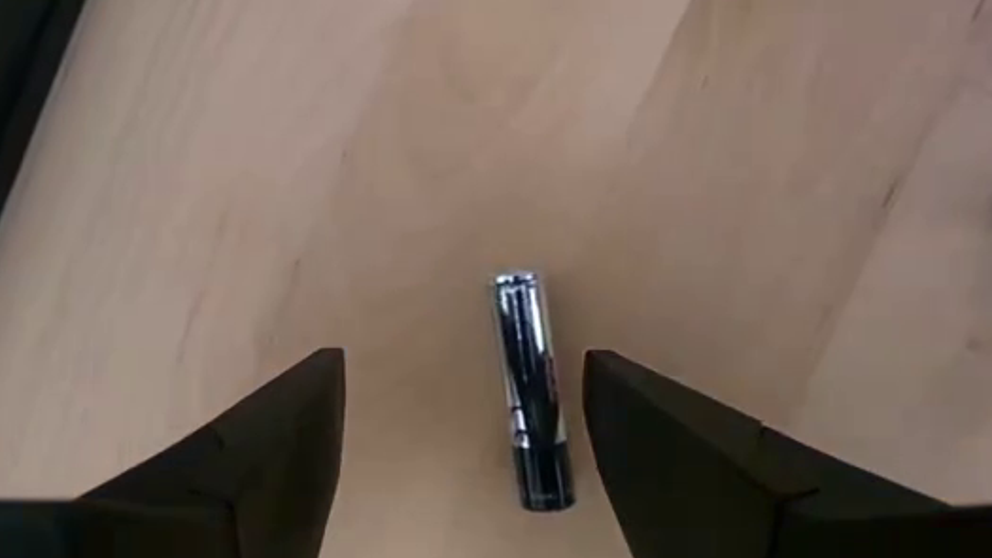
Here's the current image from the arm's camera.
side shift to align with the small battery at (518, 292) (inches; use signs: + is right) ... 0.3
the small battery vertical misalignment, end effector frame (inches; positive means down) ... -0.6
